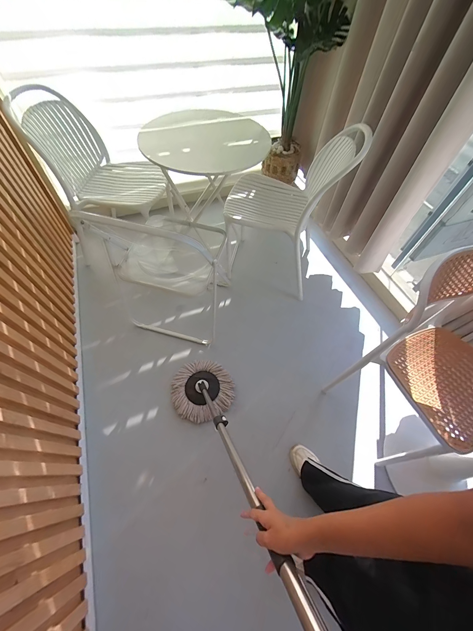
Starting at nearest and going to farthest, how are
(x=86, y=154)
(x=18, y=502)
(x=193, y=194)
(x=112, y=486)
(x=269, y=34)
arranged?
1. (x=18, y=502)
2. (x=112, y=486)
3. (x=269, y=34)
4. (x=86, y=154)
5. (x=193, y=194)

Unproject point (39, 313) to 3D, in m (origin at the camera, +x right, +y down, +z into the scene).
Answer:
(-0.767, -0.008, 0.989)

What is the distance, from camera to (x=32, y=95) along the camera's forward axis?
120.6 cm

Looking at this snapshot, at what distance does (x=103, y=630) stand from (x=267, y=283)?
1.518 m

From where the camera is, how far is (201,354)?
51.78 inches

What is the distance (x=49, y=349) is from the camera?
3.275 ft

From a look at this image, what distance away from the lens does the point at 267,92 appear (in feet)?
5.036

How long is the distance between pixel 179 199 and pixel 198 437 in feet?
3.608

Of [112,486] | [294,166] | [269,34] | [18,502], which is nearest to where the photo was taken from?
[18,502]

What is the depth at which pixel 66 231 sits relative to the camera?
1571mm

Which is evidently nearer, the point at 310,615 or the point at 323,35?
the point at 310,615

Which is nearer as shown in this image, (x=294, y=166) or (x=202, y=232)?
(x=202, y=232)

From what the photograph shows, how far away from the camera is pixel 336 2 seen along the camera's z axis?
110.0 centimetres

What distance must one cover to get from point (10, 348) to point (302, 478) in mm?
1126

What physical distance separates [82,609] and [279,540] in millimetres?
889

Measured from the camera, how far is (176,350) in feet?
4.432

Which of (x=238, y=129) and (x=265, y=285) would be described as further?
(x=265, y=285)

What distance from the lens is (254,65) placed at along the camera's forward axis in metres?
1.406

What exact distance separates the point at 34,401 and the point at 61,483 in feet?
0.980

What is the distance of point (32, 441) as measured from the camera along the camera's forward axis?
76.1cm

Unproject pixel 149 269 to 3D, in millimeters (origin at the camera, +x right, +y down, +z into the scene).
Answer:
(-496, -263, 1456)

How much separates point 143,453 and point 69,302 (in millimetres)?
837

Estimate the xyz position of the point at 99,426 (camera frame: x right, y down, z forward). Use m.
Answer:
(-0.599, 0.483, 1.111)
